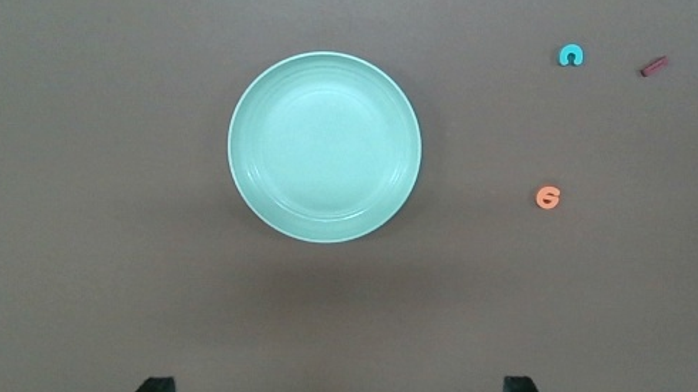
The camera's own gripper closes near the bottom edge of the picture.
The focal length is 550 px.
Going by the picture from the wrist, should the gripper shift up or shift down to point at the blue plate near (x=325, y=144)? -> up
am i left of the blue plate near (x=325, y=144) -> nope
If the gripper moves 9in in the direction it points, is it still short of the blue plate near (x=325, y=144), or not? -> yep
